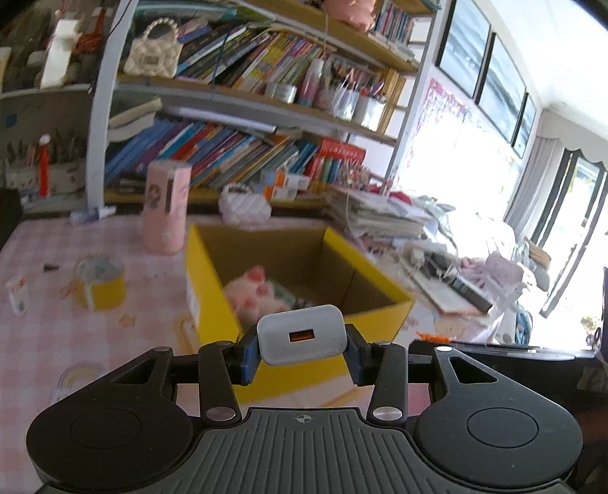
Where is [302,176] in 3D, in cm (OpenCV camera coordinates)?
(-0.9, -26.2, 84.5)

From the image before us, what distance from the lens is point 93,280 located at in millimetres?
312

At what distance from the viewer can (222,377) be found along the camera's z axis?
0.076 metres

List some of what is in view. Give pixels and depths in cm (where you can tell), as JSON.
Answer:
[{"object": "open yellow cardboard box", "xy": [224, 306], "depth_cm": 24.5}, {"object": "white USB charger", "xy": [302, 334], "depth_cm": 12.0}, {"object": "small white bottle", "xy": [17, 295]}, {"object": "pink plush toy", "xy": [253, 295], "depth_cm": 35.0}, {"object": "tall pink box", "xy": [166, 207], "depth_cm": 44.2}, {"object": "yellow tape roll", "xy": [100, 283], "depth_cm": 30.6}]

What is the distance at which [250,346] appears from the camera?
0.108 metres

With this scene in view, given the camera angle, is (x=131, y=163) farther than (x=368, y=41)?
No

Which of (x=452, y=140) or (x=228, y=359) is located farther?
(x=452, y=140)

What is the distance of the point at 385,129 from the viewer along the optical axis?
944 millimetres

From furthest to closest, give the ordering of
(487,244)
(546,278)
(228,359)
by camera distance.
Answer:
(546,278)
(487,244)
(228,359)

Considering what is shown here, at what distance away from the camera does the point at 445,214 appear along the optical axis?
1.487 meters

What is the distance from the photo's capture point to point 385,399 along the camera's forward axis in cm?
6.6

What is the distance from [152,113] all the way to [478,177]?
236.5 centimetres

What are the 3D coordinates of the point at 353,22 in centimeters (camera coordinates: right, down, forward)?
(13.6, -67.7, 58.2)

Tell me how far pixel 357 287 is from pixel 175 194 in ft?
1.119

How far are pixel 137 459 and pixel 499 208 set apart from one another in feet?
11.374

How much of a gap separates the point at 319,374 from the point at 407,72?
3.453ft

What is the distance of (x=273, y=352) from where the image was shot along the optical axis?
0.392 ft

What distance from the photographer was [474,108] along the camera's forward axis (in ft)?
4.967
